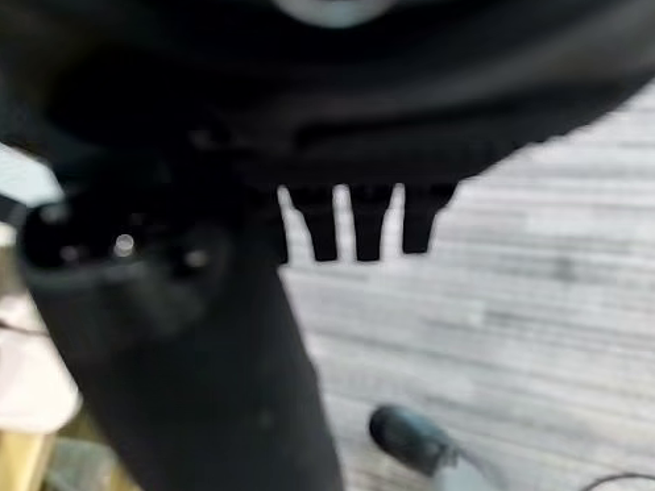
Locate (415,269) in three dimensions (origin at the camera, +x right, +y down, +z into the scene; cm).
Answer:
(13.2, 3.6, 57.9)

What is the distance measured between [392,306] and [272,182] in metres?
0.528

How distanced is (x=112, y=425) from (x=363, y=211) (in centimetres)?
6.9

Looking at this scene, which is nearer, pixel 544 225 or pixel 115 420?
pixel 115 420

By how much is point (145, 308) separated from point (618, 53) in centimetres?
7.6

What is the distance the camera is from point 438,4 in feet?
0.145

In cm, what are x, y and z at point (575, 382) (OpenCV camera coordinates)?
(30.5, 16.9, 45.7)

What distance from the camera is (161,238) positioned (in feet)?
0.229

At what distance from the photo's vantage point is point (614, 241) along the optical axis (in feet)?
1.587

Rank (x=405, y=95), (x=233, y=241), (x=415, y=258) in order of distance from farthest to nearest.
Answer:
(x=415, y=258) > (x=233, y=241) > (x=405, y=95)

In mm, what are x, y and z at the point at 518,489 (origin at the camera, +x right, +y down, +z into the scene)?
(231, 296, 451)

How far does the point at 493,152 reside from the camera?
0.060m

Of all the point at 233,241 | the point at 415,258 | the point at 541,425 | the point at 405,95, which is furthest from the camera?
the point at 415,258

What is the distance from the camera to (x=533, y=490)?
0.445 meters

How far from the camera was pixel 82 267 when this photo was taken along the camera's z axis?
65mm

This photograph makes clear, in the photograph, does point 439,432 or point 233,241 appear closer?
point 233,241

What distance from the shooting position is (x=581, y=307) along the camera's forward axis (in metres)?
0.478

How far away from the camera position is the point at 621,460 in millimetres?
418

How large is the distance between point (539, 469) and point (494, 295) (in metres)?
0.217

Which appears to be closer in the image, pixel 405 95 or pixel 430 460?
pixel 405 95

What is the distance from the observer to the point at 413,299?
1.861ft

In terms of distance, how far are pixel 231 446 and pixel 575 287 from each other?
1.743 feet

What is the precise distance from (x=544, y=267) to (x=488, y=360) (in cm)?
14.6
